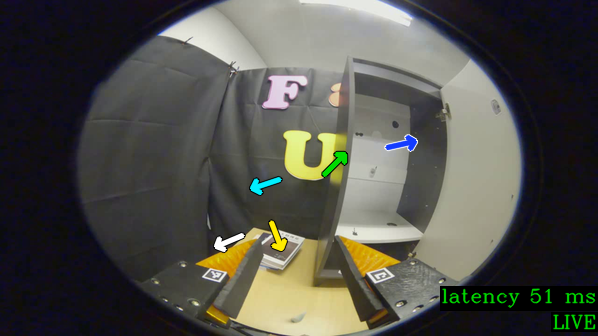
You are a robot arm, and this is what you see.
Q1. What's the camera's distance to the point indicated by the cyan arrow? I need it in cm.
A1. 96.2 cm.

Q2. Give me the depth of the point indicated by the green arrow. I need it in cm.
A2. 37.1 cm.

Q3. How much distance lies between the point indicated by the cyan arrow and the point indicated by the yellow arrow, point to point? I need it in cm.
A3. 49.7 cm.

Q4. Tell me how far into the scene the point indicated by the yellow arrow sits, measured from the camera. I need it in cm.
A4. 62.3 cm.

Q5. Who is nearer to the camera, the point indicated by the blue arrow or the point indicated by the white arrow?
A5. The point indicated by the blue arrow.

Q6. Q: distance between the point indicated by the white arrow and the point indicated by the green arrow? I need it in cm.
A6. 126.1 cm.

